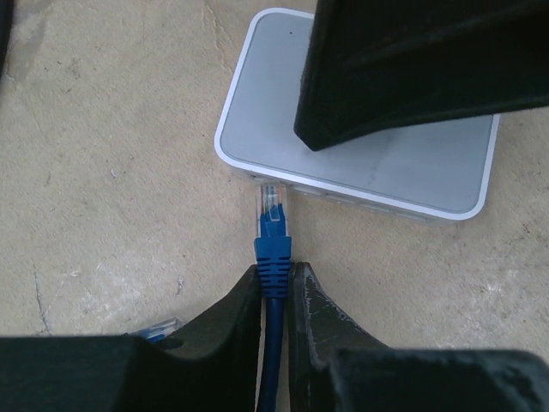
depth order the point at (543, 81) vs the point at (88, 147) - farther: The point at (88, 147).
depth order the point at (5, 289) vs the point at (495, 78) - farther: The point at (5, 289).
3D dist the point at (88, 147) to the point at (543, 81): 17.2 cm.
